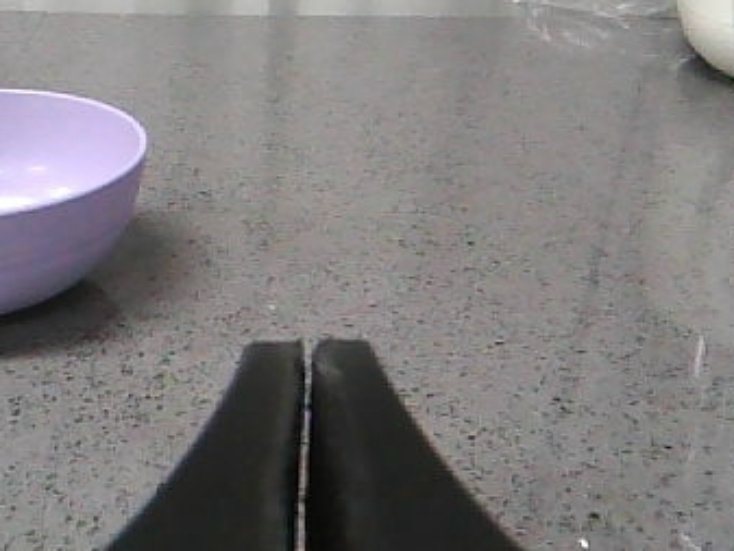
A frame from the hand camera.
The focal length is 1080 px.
### Which is closer: the point at (604, 369), the point at (674, 253)?
the point at (604, 369)

### Estimate the extra distance from the camera to the point at (412, 175) compared with the point at (556, 375). I need it in cm. Round it.
16 cm

### Need the closer of the point at (353, 164) and the point at (186, 282) to the camera.
the point at (186, 282)

### Between the point at (460, 155) and the point at (604, 369), what's the distance? I need it in cm. Round it.
21 cm

### how far away is the point at (460, 155) from the camera in this shot
I need it in cm. Round it.
57 cm

### If you measured straight from the point at (674, 253) to the point at (412, 175) with a ruler, what would you get? I need it in cm. Round it.
13 cm

